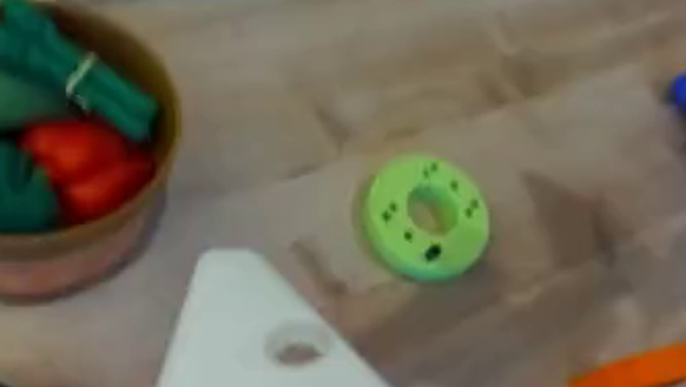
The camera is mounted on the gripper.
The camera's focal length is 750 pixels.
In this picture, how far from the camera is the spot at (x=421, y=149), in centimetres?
55.1

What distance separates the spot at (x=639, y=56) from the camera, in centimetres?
67.8

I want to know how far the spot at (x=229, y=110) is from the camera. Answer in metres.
0.518

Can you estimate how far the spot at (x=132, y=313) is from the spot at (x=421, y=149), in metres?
0.233

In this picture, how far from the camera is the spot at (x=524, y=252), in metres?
0.536

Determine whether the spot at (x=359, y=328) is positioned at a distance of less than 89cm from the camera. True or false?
true

